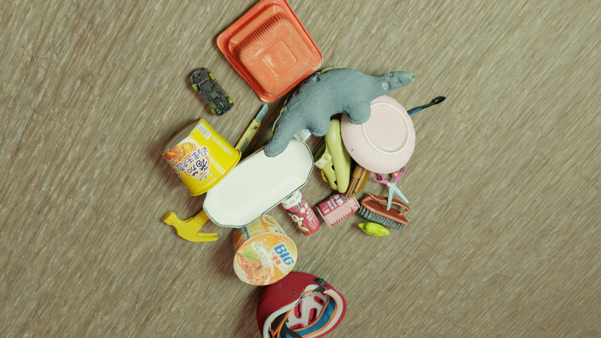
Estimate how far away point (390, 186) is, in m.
1.089
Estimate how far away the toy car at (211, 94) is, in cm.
87.8
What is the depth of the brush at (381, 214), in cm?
112.5
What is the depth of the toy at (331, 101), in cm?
90.5
